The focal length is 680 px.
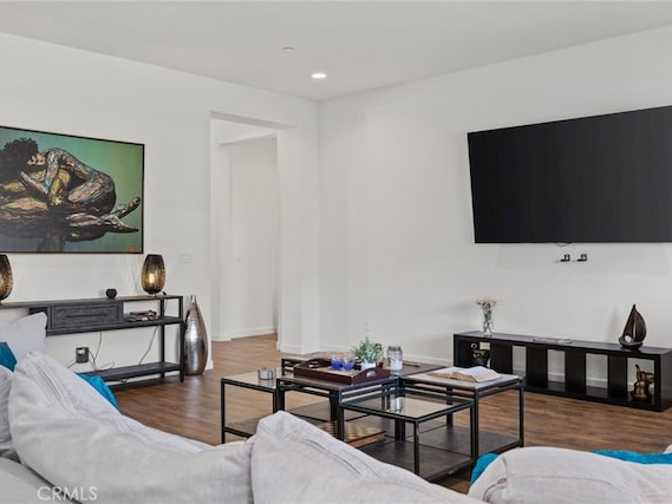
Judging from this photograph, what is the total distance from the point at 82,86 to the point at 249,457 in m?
5.11

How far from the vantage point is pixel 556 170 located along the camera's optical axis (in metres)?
5.47

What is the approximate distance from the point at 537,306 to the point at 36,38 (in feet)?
15.0

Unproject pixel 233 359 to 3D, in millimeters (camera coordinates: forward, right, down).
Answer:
(7045, -1070, 1119)

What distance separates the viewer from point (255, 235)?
914 centimetres

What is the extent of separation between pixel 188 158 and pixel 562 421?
3.90m

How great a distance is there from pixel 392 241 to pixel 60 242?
311cm

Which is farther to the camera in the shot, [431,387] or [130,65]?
[130,65]

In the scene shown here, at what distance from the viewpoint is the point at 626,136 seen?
5.08 meters

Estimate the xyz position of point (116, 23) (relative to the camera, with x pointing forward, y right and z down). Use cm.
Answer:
(489, -159, -166)

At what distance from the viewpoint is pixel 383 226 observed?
6866 millimetres

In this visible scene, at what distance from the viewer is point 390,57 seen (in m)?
5.80

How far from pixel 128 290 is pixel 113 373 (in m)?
0.77

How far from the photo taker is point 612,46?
5322mm

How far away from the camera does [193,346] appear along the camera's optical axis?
6050 mm

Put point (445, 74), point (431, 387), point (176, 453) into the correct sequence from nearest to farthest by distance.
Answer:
point (176, 453) < point (431, 387) < point (445, 74)

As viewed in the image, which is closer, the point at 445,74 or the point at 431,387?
the point at 431,387

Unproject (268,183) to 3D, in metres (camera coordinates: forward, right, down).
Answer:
(9.26, -0.92, -0.94)

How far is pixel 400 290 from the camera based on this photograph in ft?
22.1

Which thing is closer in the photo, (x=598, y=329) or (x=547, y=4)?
(x=547, y=4)

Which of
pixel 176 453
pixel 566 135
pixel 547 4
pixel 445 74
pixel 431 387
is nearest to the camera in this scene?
pixel 176 453

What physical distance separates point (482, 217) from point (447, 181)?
1.92ft

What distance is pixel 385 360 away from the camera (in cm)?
399
